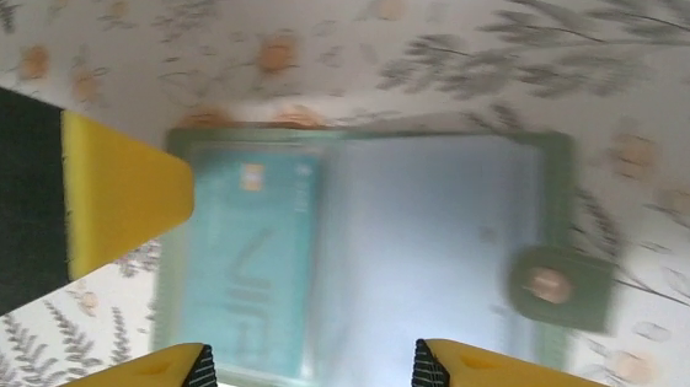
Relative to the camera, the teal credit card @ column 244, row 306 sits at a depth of 0.190 m.
